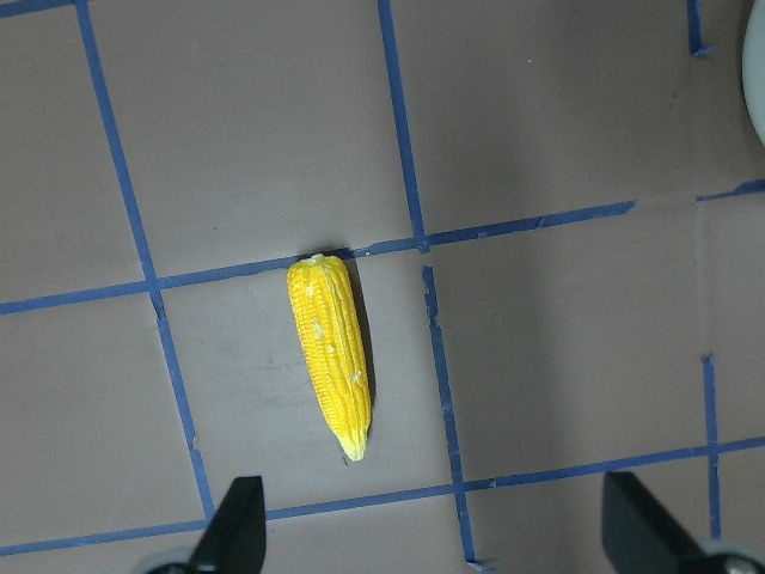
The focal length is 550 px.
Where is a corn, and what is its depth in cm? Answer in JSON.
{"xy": [317, 280], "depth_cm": 44.4}
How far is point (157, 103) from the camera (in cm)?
45.5
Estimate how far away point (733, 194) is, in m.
0.47
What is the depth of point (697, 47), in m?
0.45
